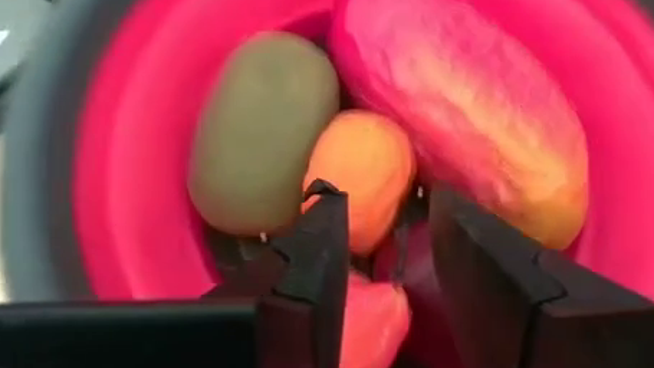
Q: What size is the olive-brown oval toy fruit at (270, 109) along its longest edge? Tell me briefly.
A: Roughly 0.069 m.
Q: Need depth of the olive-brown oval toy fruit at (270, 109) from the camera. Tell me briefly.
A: 0.148 m.
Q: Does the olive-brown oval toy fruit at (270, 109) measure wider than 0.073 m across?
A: no
